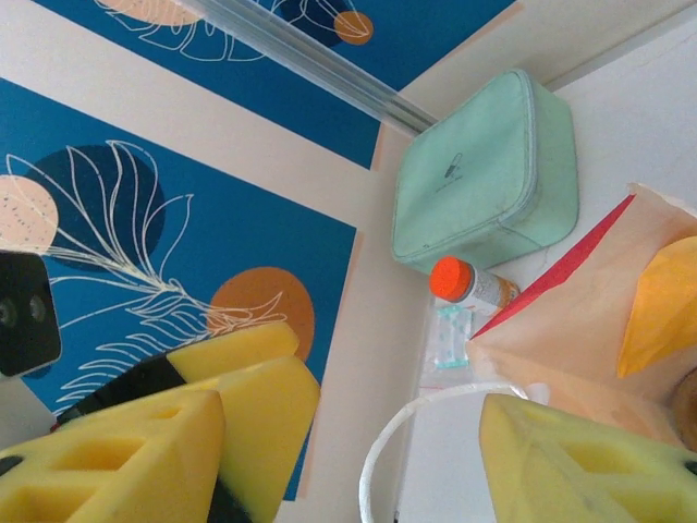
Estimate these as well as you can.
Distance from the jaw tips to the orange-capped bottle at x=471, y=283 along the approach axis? Still 364 mm.
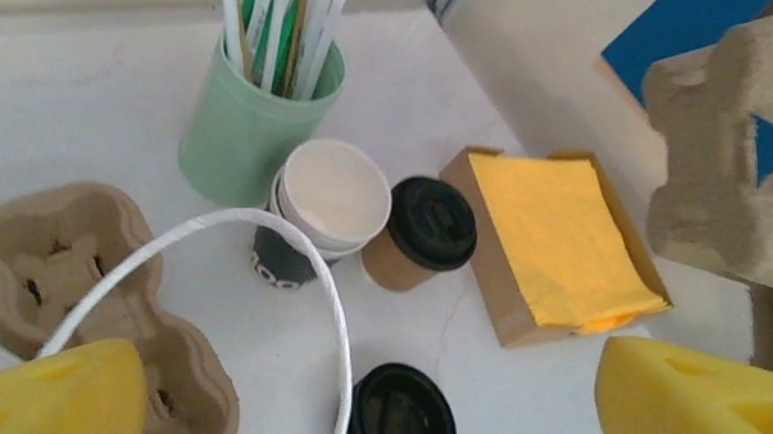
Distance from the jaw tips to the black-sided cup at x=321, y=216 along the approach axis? Still 297 mm.
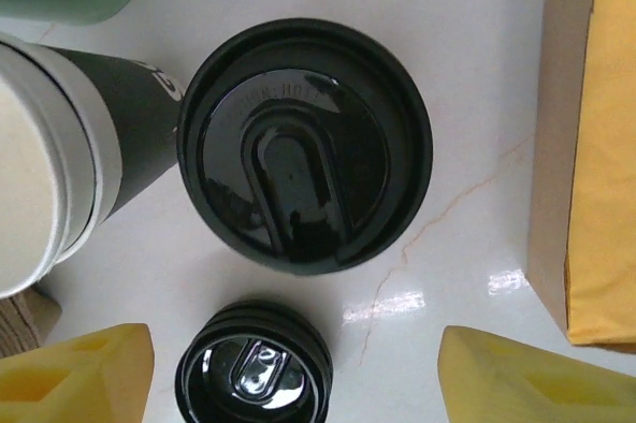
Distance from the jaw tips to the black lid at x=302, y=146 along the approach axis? Still 53 mm.
